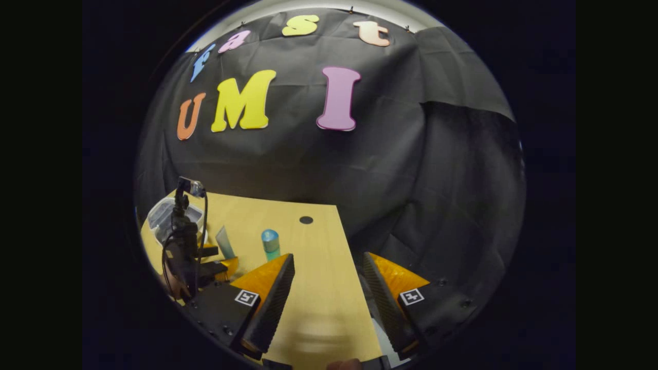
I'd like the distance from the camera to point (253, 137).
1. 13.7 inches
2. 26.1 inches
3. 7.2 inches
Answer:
2.
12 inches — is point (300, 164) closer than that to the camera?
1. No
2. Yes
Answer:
1.
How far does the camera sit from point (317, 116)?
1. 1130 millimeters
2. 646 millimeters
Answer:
2.
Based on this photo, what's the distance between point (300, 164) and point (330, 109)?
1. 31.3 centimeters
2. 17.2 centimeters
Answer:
1.
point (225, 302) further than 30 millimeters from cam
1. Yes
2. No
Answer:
1.
